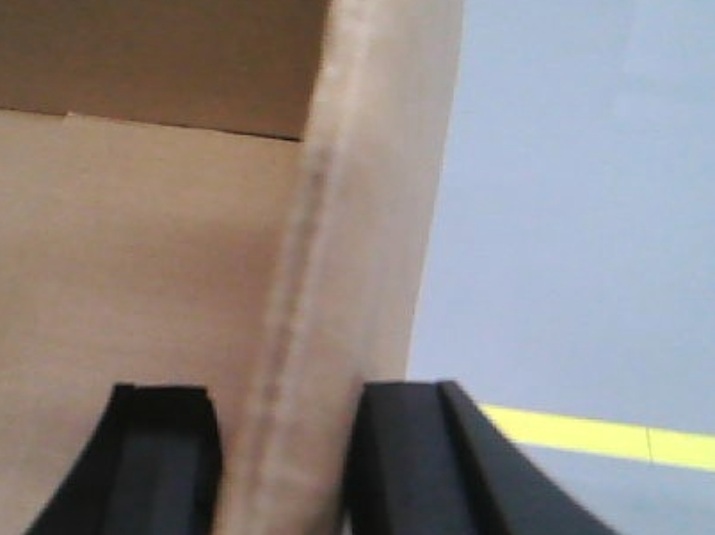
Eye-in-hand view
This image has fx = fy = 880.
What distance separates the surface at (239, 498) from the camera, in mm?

85

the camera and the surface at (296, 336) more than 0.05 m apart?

Yes.

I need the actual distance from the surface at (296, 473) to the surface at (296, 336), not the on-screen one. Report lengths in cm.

1.4

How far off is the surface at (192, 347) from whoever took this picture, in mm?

326

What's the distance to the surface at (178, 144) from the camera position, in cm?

33.2

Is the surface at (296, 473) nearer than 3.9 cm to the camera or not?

No.

